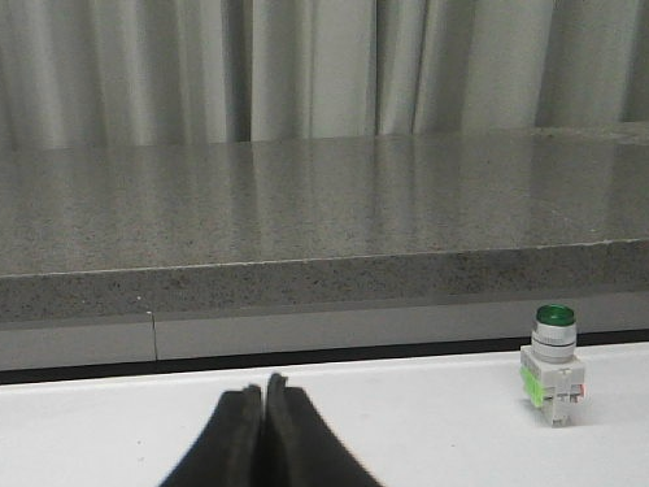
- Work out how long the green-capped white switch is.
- 8.4 cm
